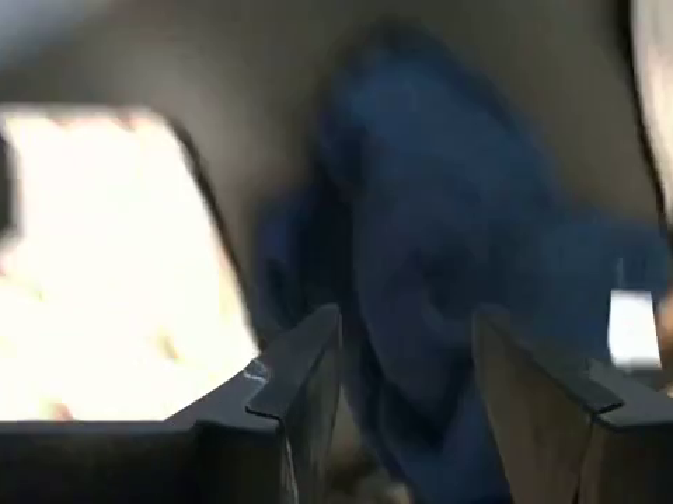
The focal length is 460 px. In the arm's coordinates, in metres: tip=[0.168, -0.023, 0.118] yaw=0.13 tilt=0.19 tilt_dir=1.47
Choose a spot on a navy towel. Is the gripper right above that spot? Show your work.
Navy towel: pixel (433, 228)
Where the gripper would land: (388, 254)
Offset right in the picture ≈ 0.021 m
Offset up in the picture ≈ 0.011 m
Picture right, in the arm's axes = (cos(yaw), sin(yaw)) = (cos(0.13), sin(0.13)) = (0.992, 0.130)
Picture up, in the arm's axes = (-sin(yaw), cos(yaw)) = (-0.130, 0.992)
Move = offset right * picture right + offset up * picture up = 0.021 * (0.992, 0.130) + 0.011 * (-0.130, 0.992) = (0.019, 0.014) m
Goal = tip + move = (0.168, -0.023) + (0.019, 0.014) = (0.187, -0.009) m
Length of the move = sqrt(0.019^2 + 0.014^2) = 0.024 m
Lined up (within 0.02 m)? 0.024 >= 0.02, so no
